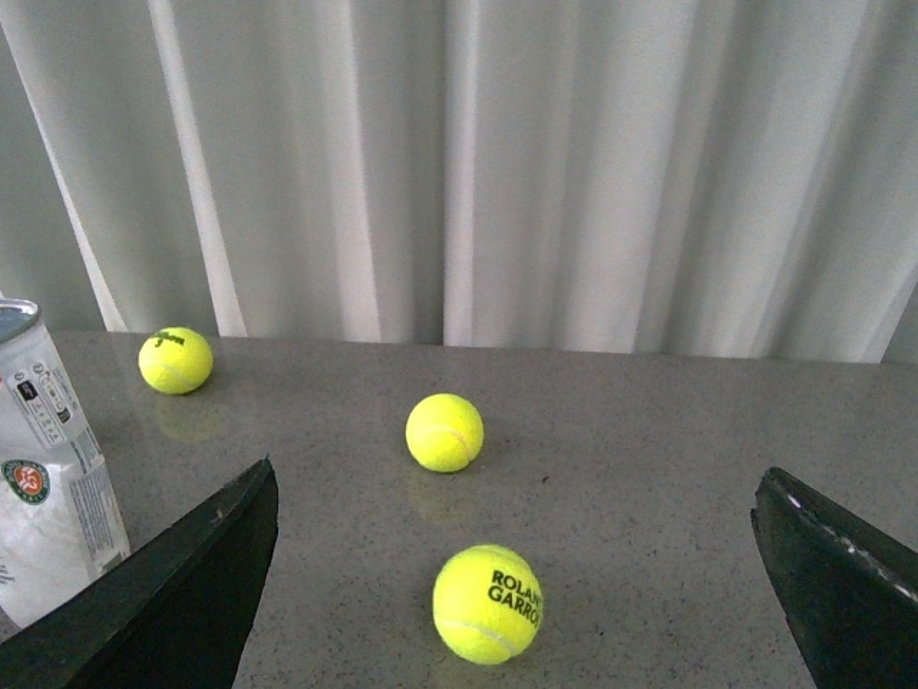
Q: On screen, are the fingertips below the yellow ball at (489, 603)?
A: No.
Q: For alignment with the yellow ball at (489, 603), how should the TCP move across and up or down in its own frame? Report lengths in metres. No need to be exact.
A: It's 0.01 m right and 0.22 m down in the gripper's frame.
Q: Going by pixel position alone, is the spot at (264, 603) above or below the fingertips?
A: The spot at (264, 603) appears below the fingertips in the camera image.
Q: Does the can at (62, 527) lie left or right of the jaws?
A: Left for the can at (62, 527).
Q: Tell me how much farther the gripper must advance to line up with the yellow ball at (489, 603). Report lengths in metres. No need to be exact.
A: Looks like 0.13 m.
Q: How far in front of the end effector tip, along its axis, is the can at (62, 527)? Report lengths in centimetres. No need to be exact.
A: Close to 15 cm.
